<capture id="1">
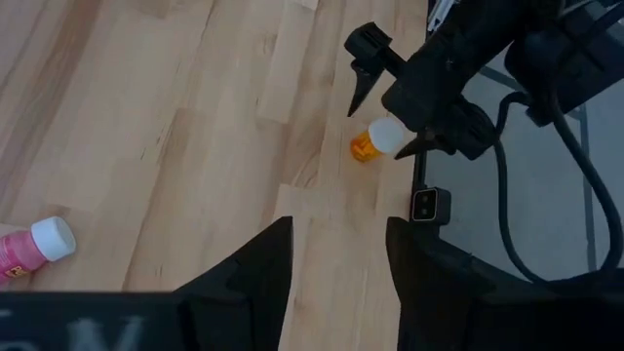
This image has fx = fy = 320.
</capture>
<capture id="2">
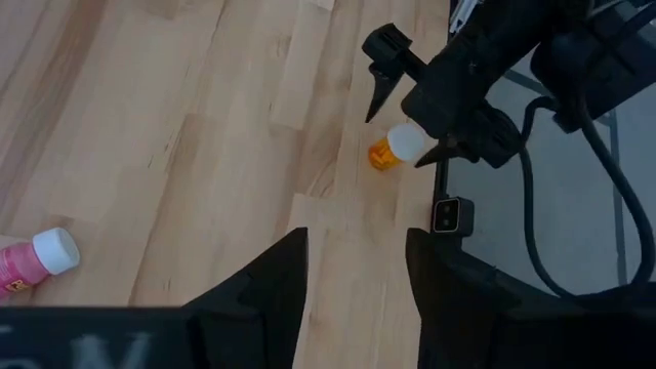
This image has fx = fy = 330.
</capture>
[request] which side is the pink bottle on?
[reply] left
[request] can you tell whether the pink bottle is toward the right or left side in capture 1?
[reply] left
